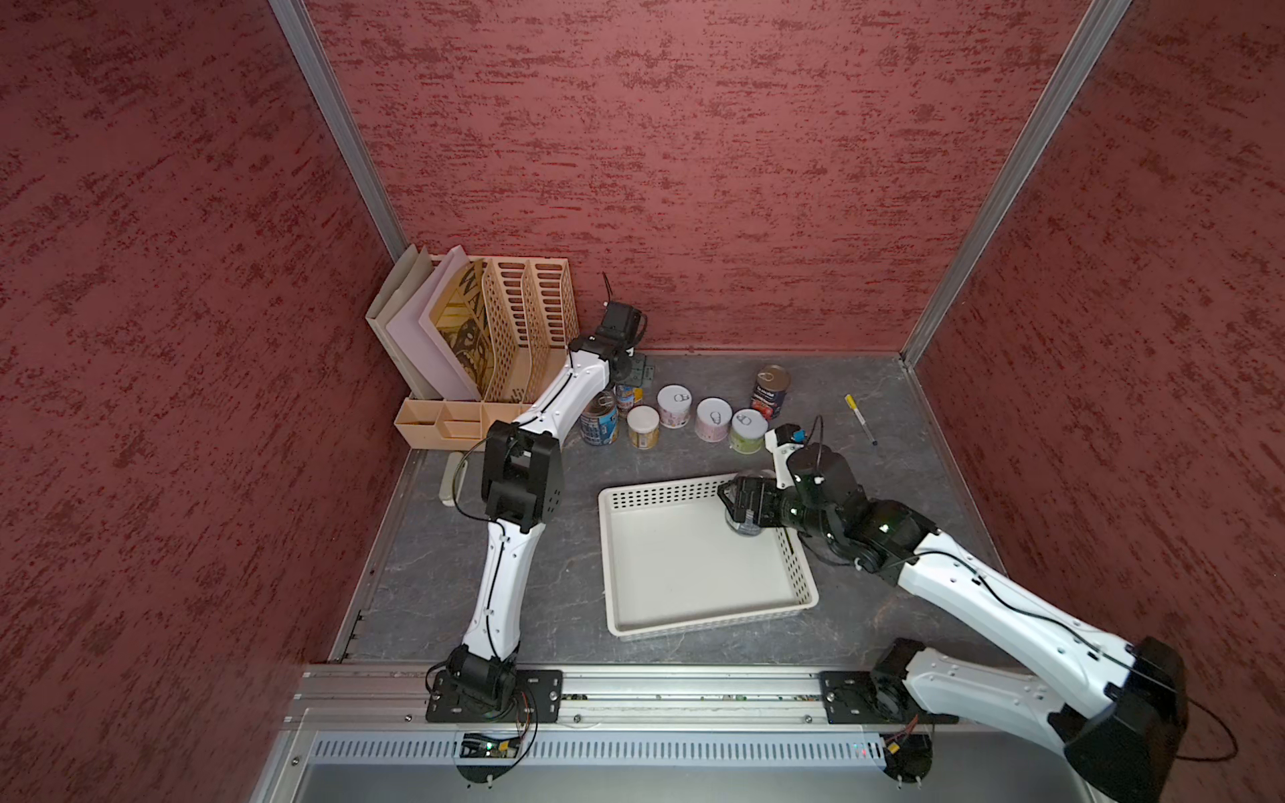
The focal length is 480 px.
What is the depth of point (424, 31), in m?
0.740
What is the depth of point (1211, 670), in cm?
59.0
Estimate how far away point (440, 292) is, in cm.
93.0
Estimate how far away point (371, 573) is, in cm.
92.3
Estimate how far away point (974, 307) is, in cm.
103.4
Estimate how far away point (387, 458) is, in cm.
101.0
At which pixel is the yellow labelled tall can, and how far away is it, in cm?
(630, 394), 104.1 cm
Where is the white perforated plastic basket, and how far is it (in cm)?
(674, 561), 90.1 cm
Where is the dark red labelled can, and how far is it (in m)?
(773, 379), 1.039 m
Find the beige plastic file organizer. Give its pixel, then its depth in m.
(535, 302), 1.101 m
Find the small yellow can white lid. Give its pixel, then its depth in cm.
(643, 421), 101.3 cm
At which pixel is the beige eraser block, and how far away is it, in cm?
(449, 483), 94.1 cm
